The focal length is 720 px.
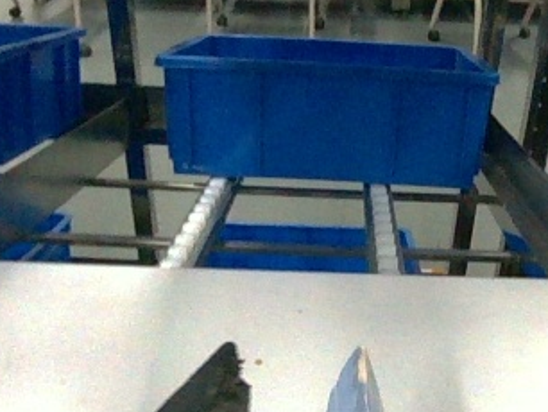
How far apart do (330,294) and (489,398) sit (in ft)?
0.54

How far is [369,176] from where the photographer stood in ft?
3.38

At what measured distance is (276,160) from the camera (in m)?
1.04

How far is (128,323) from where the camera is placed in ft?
1.89

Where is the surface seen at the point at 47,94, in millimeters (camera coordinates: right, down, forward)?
(-370, -186, 1239)

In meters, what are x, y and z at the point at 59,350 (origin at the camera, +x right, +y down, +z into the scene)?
(-0.156, 0.106, 0.552)

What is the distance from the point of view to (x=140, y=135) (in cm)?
137.9

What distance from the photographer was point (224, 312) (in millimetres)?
582

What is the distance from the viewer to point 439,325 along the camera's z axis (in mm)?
558

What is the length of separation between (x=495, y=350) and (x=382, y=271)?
231 mm

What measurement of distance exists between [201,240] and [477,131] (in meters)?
0.41

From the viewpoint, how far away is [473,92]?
960 mm

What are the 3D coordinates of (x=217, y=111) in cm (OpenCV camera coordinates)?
(-7.6, -13.2, 102.4)

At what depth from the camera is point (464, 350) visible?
53.1cm

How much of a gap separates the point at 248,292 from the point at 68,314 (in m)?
0.14

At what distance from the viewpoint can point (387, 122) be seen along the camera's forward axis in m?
0.99
